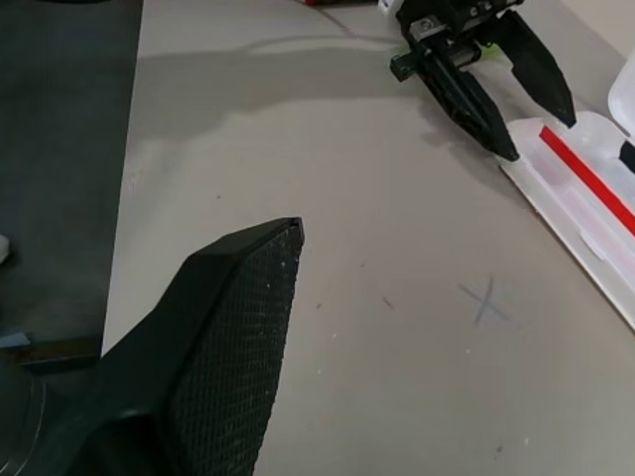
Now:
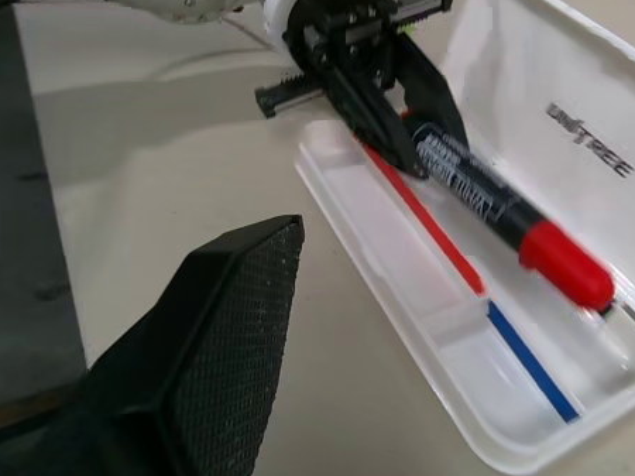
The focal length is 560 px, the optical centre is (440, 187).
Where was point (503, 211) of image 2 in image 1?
moved
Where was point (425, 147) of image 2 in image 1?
moved
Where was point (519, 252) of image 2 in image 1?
moved
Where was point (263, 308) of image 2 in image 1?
on the gripper
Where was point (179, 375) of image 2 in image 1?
on the gripper
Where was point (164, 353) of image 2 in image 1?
on the gripper
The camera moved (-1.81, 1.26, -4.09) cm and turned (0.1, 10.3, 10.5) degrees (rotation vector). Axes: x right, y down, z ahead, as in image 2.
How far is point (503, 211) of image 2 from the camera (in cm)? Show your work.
Match in image 1: it moved, so can't triangulate
Estimated depth ≈ 26.1 cm
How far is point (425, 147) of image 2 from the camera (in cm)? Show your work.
Match in image 1: it moved, so can't triangulate
Estimated depth ≈ 28.4 cm
